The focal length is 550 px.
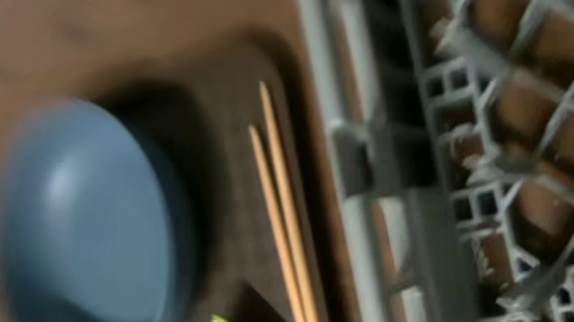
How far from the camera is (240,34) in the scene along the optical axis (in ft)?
1.260

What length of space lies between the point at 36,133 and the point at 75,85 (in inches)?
2.75

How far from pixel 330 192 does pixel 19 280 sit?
0.271 meters

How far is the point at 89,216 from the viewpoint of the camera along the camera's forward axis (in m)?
0.456

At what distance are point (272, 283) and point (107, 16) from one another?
252mm

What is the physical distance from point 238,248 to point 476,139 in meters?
0.178

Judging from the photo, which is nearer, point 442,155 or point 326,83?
point 326,83

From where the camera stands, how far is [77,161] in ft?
1.463

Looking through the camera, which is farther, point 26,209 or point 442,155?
point 26,209

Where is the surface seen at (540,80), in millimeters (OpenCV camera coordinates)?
(128, -41, 263)

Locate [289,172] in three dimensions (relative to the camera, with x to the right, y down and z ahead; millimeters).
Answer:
(3, 7, 354)

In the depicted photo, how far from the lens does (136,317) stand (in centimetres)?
43.1

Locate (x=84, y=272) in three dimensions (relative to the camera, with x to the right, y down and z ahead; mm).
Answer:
(-157, 89, 464)

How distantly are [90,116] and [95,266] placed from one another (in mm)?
127

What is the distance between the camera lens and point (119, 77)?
1.489 feet

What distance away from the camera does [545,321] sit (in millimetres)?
251

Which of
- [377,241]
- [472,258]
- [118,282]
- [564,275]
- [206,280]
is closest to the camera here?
[377,241]

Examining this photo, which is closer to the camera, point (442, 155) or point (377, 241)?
point (377, 241)

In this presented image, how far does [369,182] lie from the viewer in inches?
9.16

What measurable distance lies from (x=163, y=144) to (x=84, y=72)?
4.36 inches

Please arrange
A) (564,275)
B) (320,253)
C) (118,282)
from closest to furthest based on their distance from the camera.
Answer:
(564,275)
(320,253)
(118,282)

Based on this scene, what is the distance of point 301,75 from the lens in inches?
13.91

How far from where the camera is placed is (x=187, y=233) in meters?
0.372
